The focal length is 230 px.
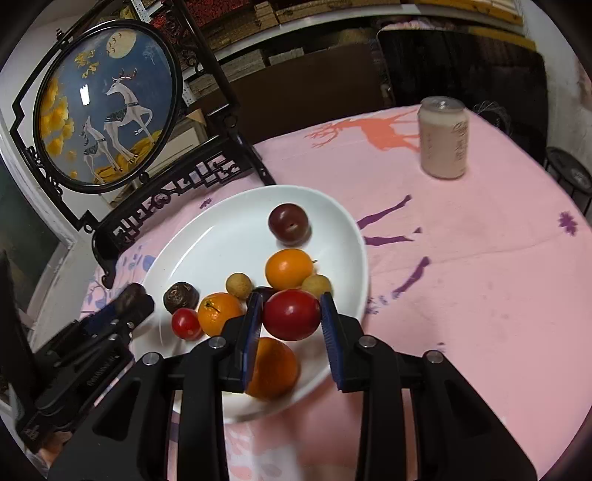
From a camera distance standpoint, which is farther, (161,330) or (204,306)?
(161,330)

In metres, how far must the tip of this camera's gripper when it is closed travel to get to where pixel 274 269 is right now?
0.057

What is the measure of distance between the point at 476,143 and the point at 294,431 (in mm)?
421

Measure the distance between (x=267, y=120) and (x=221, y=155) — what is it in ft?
2.318

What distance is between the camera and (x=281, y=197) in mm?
262

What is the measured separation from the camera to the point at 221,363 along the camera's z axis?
0.067 metres

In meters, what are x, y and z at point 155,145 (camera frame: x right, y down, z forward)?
(-0.225, -0.157, 0.299)

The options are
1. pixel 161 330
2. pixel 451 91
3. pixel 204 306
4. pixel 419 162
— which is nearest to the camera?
pixel 204 306

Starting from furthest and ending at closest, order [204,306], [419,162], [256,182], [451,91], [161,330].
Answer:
[451,91]
[256,182]
[419,162]
[161,330]
[204,306]

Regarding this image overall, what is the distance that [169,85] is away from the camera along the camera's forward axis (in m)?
0.250

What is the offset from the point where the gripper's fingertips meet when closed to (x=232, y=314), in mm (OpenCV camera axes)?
(-49, 21, 39)

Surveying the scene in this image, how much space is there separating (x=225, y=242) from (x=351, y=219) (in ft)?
0.521

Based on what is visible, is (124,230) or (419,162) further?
(124,230)

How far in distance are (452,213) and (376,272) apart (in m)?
0.108

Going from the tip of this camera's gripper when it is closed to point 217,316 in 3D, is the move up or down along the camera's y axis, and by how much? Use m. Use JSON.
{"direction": "down", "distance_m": 0.023}

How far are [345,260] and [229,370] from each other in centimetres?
13.6

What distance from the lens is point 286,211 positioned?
21.3cm

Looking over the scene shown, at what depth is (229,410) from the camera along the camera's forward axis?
0.403 feet

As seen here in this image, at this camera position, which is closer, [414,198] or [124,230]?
[414,198]

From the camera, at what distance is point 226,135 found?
0.332 meters

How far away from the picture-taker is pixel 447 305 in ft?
0.468

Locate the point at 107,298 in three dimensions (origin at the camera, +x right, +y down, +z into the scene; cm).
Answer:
(-35.4, 10.8, 31.9)

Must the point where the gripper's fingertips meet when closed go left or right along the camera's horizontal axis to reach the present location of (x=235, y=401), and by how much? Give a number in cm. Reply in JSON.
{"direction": "left", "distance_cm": 4.5}

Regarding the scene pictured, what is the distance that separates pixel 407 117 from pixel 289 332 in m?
0.435

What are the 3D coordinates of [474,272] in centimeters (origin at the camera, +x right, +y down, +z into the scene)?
(15.4, 2.6, 14.7)

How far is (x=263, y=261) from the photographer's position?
0.769ft

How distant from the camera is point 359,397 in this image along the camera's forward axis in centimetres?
12.6
